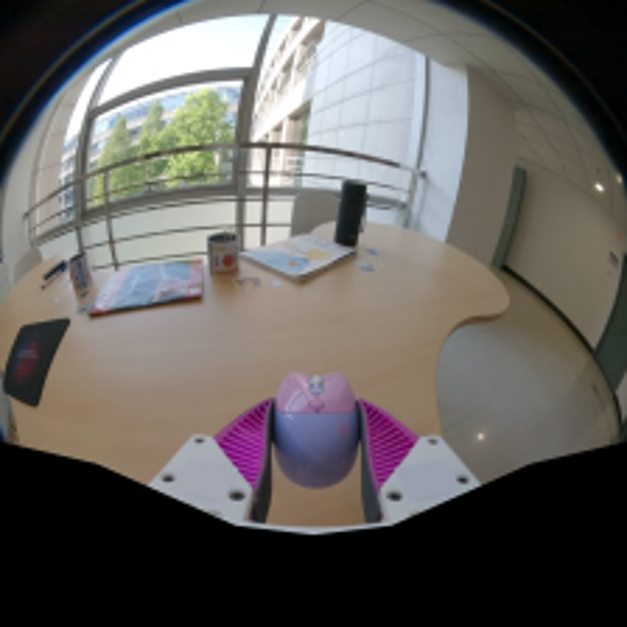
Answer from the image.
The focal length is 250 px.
Question: Is the surface at (482, 256) at a shallower depth than the surface at (396, 230)?
Answer: no

Question: Which of these is closer to the viewer: the surface at (480, 186) or the surface at (239, 284)?
Answer: the surface at (239, 284)

Question: What's the range from the camera to the surface at (222, 300) (cm)? Don't use digits.
Answer: forty-five centimetres

Question: The surface at (267, 298) is less than 29 centimetres from camera, true?
Answer: no

Question: The surface at (407, 331) — depth (cm)? Don't use digits.
Answer: forty-three centimetres

